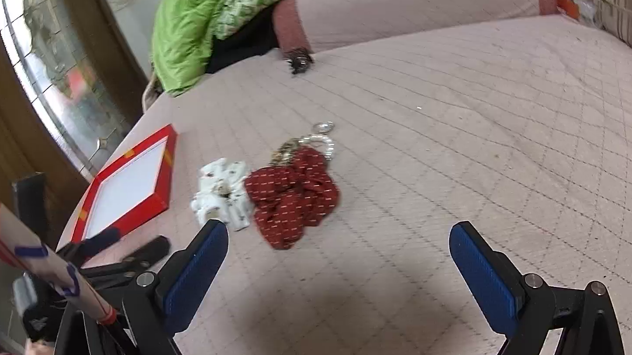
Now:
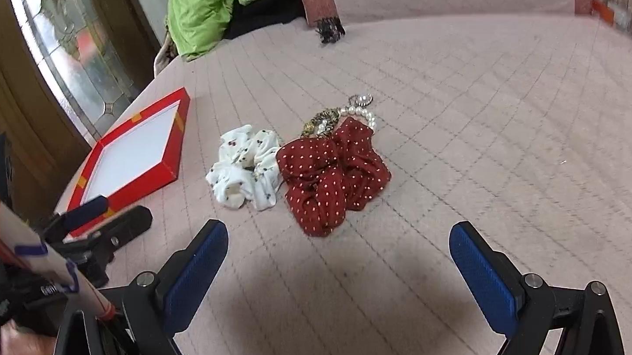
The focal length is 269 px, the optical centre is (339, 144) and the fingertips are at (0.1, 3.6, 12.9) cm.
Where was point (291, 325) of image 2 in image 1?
[264, 328]
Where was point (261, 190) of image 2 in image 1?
[236, 213]
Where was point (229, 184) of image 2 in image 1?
[208, 210]
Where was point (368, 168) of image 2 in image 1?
[320, 189]
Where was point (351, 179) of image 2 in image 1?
[305, 200]
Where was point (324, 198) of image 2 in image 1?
[283, 216]
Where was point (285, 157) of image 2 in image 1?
[251, 184]
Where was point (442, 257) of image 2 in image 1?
[384, 262]
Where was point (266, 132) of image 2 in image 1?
[238, 163]
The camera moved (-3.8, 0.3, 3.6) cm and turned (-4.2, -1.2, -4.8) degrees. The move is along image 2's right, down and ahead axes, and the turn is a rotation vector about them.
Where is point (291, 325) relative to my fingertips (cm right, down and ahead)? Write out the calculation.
Same point in image 1: (264, 328)
Lens distortion: too large to triangulate
Depth ≈ 15.0 cm
Right of the camera ≈ -3.2 cm
Down from the camera ≈ 12.2 cm
From the fingertips = (right, down, depth) − fingertips = (-3.2, 12.2, 15.0) − (0.1, 3.6, 12.9) = (-3.3, 8.6, 2.1) cm
Between the fingers? no
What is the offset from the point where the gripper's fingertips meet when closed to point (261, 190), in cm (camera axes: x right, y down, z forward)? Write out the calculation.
Same point in image 1: (236, 213)
Lens distortion: too large to triangulate
Depth ≈ 22.6 cm
Right of the camera ≈ -6.7 cm
Down from the camera ≈ 4.0 cm
From the fingertips = (right, down, depth) − fingertips = (-6.7, 4.0, 22.6) − (0.1, 3.6, 12.9) = (-6.8, 0.4, 9.7) cm
Between the fingers? no
